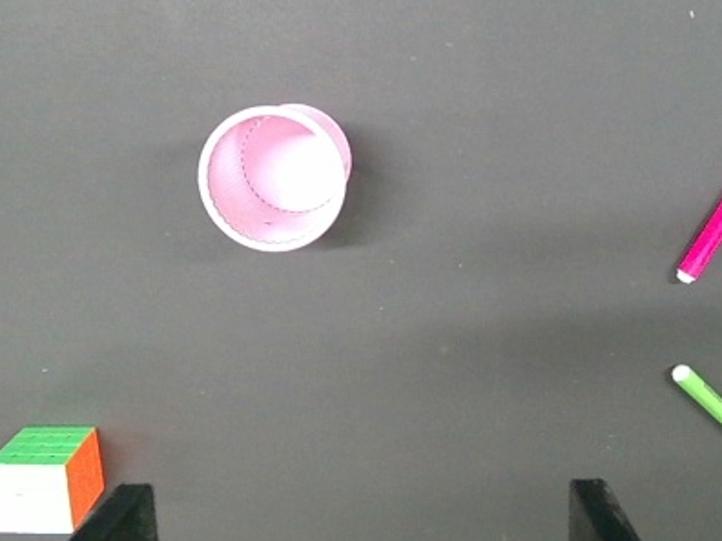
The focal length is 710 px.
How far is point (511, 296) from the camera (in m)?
0.558
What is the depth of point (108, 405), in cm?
58.1
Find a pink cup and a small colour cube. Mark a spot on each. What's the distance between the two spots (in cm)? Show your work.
Pink cup: pixel (278, 163), depth ≈ 52.4 cm
Small colour cube: pixel (46, 479), depth ≈ 53.4 cm
Offset across the image ≈ 29.9 cm
Depth offset = 53.4 - 52.4 = 1.0 cm
Distance = sqrt(offset across the image^2 + depth offset^2) = sqrt(29.9^2 + 1.0^2) = 29.9 cm
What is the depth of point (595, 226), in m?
0.544
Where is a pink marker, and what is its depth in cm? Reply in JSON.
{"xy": [715, 234], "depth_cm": 53.6}
